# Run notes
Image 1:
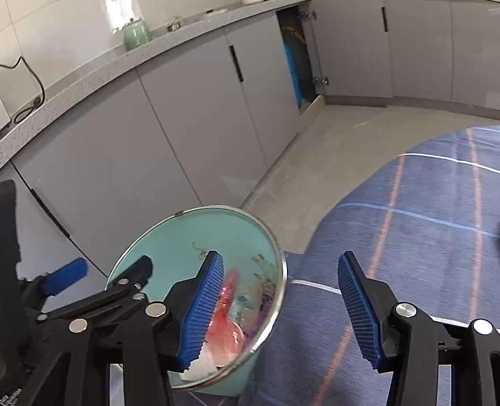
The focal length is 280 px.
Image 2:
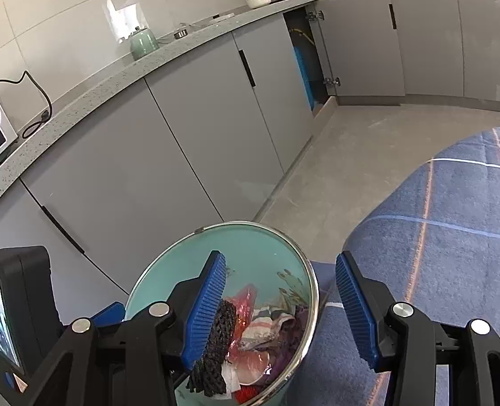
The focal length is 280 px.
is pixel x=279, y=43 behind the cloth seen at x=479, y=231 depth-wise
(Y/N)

Y

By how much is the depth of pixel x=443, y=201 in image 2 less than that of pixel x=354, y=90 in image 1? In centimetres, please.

134.5 centimeters

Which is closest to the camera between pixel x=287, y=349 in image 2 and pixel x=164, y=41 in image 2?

pixel x=287, y=349 in image 2

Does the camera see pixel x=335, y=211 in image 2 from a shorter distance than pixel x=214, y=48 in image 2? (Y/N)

N

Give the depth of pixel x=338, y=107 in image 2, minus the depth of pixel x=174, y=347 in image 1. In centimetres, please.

161.8 centimeters

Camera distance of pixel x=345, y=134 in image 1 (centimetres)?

approx. 142.5 centimeters

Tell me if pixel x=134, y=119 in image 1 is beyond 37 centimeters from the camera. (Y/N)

Y

